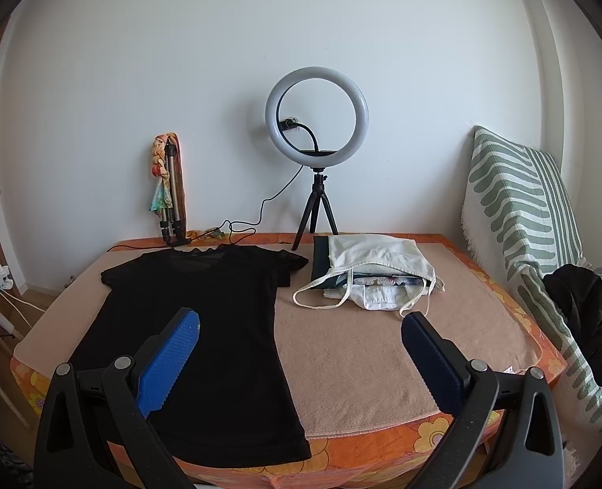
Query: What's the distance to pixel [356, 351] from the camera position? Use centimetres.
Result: ~34.2 centimetres
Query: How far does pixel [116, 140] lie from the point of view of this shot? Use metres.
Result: ~0.581 metres
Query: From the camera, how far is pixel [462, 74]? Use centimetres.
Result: ~53.5 centimetres
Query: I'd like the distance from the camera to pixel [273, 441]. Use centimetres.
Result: ~20.8 centimetres
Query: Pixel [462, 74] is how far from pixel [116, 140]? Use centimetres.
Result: ~118.3 centimetres
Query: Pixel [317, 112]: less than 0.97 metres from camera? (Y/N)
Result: Y
